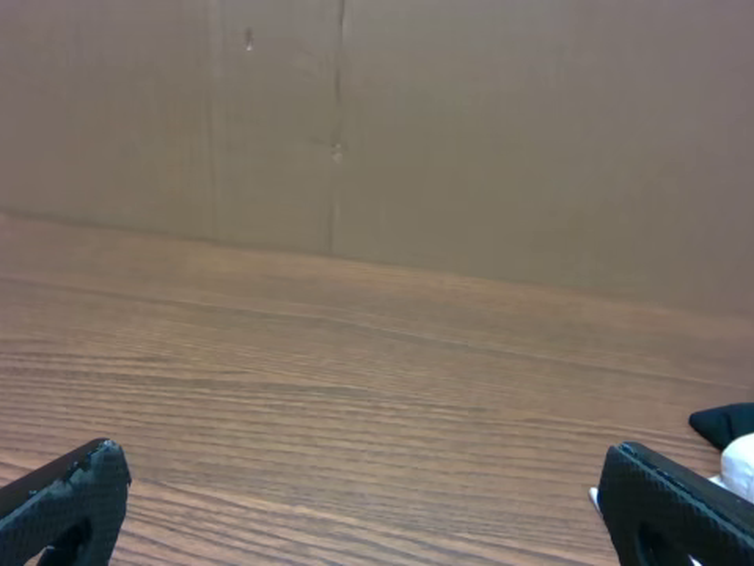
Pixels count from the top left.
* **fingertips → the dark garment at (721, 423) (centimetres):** 41
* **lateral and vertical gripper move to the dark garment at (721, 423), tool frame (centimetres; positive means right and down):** [27, 19]
